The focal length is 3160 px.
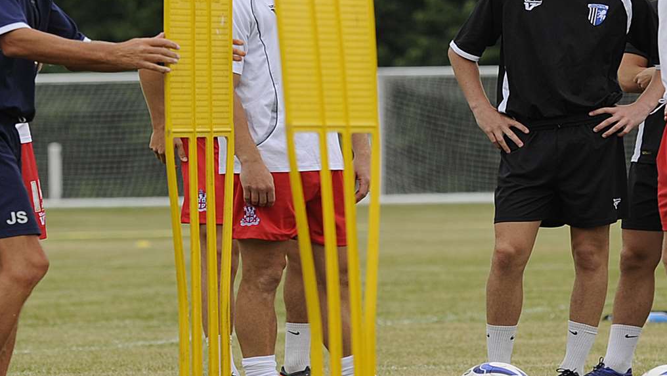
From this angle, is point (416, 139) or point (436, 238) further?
point (416, 139)

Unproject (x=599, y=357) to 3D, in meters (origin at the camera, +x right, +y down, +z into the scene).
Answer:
(1.55, 0.99, 18.35)

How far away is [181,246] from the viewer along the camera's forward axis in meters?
11.7

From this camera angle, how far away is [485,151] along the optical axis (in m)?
70.3

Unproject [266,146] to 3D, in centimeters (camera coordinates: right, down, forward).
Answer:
(-29, -18, 1389)

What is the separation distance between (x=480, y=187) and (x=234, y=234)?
183 feet

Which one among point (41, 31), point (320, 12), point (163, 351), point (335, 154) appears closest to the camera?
point (320, 12)

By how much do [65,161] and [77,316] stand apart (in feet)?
164

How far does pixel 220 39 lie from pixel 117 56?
127 centimetres

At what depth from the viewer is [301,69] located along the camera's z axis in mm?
9630

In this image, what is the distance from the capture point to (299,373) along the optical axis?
15593 mm

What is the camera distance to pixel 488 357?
1548 centimetres

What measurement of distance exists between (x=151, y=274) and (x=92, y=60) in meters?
21.6

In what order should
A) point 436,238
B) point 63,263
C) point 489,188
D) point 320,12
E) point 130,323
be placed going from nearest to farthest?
point 320,12
point 130,323
point 63,263
point 436,238
point 489,188

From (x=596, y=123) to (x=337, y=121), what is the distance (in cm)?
527

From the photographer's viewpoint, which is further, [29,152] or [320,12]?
[29,152]

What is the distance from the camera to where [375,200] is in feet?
32.5

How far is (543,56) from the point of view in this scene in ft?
48.8

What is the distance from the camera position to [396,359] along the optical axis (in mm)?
17904

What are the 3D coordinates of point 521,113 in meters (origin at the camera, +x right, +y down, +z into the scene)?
(0.90, -0.36, 15.05)

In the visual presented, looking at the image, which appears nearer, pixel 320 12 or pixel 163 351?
pixel 320 12

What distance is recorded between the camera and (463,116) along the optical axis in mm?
70773

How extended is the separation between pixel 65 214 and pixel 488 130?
51.8 m
